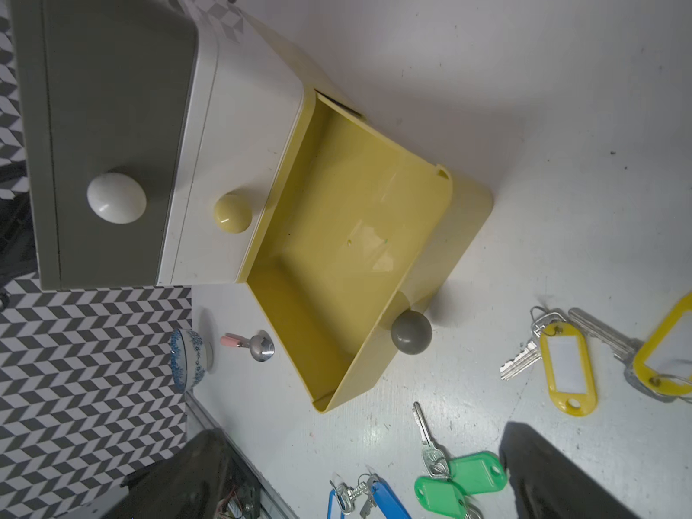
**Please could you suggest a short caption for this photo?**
Open drawer beside tagged keys

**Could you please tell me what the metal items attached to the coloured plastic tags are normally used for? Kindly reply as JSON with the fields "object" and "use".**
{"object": "keys", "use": "opening and closing locks"}

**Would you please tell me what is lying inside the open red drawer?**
The open drawer is actually yellow, and it appears to be empty.

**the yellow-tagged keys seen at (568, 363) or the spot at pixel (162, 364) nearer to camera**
The nearer one is the yellow-tagged keys seen at (568, 363).

